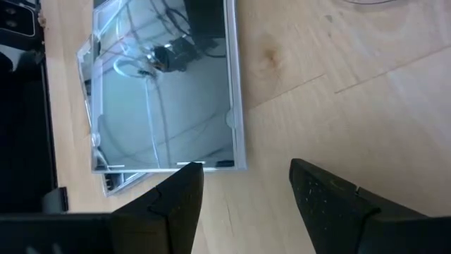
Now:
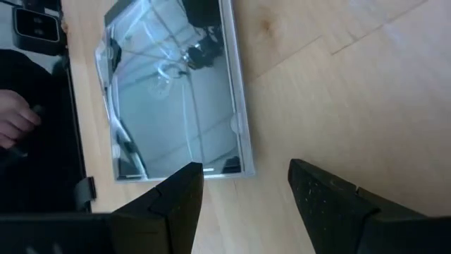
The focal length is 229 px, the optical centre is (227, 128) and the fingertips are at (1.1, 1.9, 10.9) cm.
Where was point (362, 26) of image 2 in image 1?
[367, 70]
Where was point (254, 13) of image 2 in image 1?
[258, 40]
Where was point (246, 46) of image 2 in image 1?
[248, 71]
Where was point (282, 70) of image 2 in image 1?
[285, 99]
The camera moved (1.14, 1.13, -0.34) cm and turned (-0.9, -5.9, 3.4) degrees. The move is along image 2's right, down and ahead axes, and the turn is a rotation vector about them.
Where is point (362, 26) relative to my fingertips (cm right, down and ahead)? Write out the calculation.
Same point in image 1: (367, 70)
Lens distortion: small
Without the rotation = (367, 70) rotated by (0.9, 5.9, -3.4) degrees = (398, 52)
Disparity in x = 398 - 362 = 36 px
Pixels from centre = 398 - 227 = 171 px
Depth = (focal length * move right - pixels from centre * move ahead) / disparity = (229 * 1.14 - 171 * (-0.34)) / 36 = (261.06 - (-58.14)) / 36 = 319.2 / 36 = 8.9 cm
Right of the camera = (x - centre x) * depth / focal length = (362 - 227) * 8.9 / 229 = 5.2 cm
Down from the camera = (y - centre y) * depth / focal length = (26 - 128) * 8.9 / 229 = -4.0 cm
From the fingertips = (right, down, depth) - fingertips = (5.2, -4.0, 8.9) - (1.1, 1.9, 10.9) = (4.1, -5.9, -2.0) cm
Would closing now pinch that exact spot? no
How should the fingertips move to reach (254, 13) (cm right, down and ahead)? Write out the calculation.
Same point in image 1: (258, 40)
Lens distortion: small
Without the rotation = (258, 40) rotated by (0.9, 5.9, -3.4) degrees = (277, 32)
Disparity in x = 277 - 254 = 23 px
Pixels from centre = 277 - 227 = 50 px
Depth = (focal length * move right - pixels from centre * move ahead) / disparity = (229 * 1.14 - 50 * (-0.34)) / 23 = (261.06 - (-17)) / 23 = 278.06 / 23 = 12.1 cm
Right of the camera = (x - centre x) * depth / focal length = (254 - 227) * 12.1 / 229 = 1.4 cm
Down from the camera = (y - centre y) * depth / focal length = (13 - 128) * 12.1 / 229 = -6.1 cm
From the fingertips = (right, down, depth) - fingertips = (1.4, -6.1, 12.1) - (1.1, 1.9, 10.9) = (0.3, -8.0, 1.2) cm
Would closing now pinch that exact spot? no
